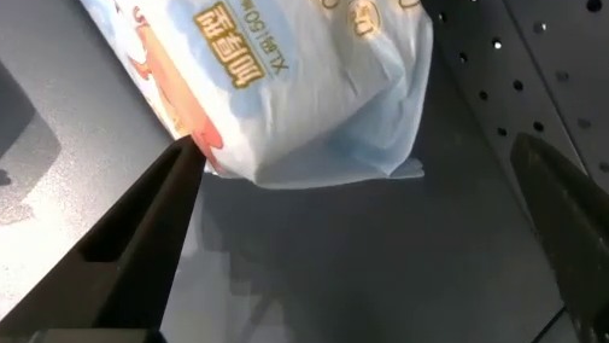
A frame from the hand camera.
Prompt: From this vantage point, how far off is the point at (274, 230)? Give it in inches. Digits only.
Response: 7.9

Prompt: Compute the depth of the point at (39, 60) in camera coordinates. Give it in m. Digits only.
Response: 0.168

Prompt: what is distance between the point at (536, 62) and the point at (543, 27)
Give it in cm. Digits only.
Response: 1.8

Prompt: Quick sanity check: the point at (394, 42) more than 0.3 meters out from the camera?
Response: no

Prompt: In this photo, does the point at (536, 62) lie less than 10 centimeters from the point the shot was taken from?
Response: no

